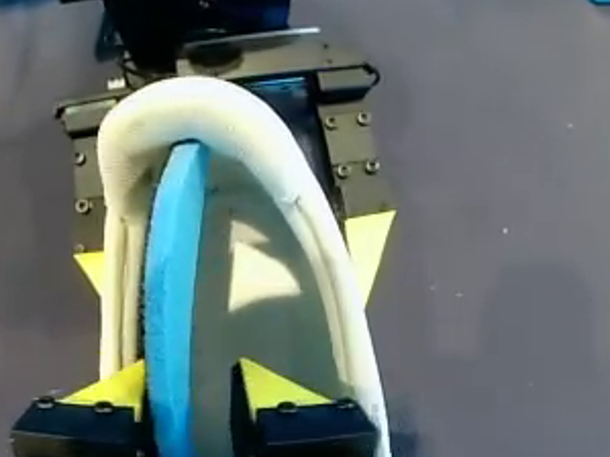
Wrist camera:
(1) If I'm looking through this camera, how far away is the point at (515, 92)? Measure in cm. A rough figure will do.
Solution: 22 centimetres, roughly.
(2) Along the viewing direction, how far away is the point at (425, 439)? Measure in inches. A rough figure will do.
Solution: About 7 inches.
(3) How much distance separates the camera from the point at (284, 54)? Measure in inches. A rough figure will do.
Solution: Around 6 inches.
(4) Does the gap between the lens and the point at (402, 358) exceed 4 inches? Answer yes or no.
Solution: Yes.
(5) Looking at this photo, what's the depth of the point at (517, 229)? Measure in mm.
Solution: Roughly 205 millimetres from the viewpoint.
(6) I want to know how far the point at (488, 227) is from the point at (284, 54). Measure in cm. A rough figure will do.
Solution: Around 13 centimetres, point to point.
